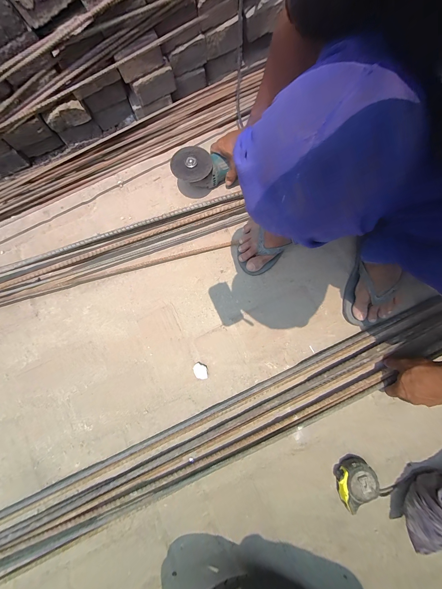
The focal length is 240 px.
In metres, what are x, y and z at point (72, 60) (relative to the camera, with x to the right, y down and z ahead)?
(-0.300, -0.474, 0.494)

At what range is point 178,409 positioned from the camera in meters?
0.55

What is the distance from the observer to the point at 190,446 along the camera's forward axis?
1.738ft

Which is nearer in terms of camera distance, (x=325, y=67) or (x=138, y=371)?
(x=325, y=67)

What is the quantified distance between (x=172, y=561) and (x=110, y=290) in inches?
23.49

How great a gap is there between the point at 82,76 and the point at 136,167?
0.650 ft

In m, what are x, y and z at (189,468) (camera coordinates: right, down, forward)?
(-0.066, 0.368, 0.516)

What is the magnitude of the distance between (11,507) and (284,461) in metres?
0.60

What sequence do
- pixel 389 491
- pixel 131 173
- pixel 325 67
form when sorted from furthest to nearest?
pixel 131 173 → pixel 389 491 → pixel 325 67

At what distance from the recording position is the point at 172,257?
60.4cm

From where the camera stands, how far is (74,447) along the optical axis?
55.2 cm

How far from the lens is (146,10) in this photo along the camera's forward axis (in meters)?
0.48

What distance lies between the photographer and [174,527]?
51.3 cm

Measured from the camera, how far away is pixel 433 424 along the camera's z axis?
1.722 ft

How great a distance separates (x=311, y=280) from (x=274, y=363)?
0.710ft

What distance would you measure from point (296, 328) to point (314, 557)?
0.48m

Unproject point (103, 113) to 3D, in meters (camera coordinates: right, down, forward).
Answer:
(-0.312, -0.480, 0.647)

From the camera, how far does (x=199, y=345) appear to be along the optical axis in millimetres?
576

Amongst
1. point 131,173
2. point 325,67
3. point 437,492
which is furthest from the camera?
point 131,173

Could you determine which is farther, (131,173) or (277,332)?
(131,173)

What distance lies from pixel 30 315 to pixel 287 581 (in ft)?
2.63

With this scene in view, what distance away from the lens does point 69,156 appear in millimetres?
651

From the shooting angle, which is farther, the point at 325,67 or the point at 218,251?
the point at 218,251
